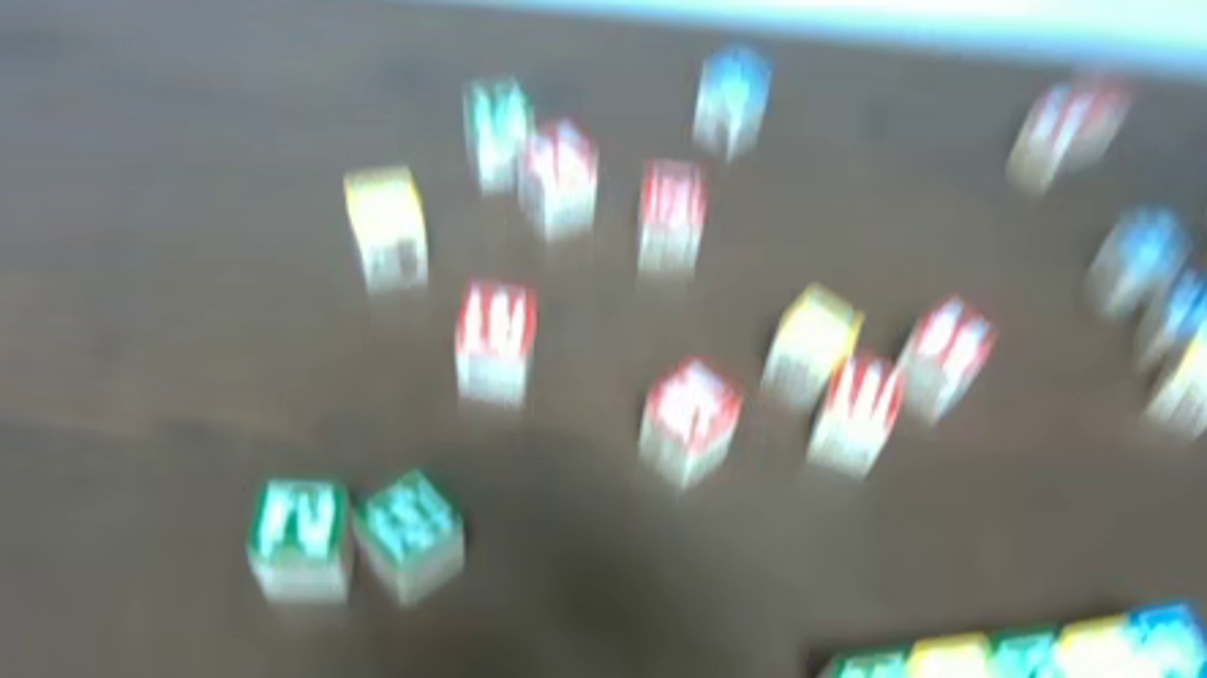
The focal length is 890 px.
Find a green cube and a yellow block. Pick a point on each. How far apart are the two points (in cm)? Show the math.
Green cube: pixel (301, 548), depth ≈ 30.5 cm
Yellow block: pixel (946, 660), depth ≈ 32.1 cm
Offset across the image ≈ 23.2 cm
Depth offset = 32.1 - 30.5 = 1.6 cm
Straight-line distance = √(offset across the image² + depth offset²) = √(23.2² + 1.6²) = 23.3 cm
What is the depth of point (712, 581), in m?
0.36
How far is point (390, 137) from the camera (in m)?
0.47
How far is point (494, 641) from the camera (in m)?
0.33
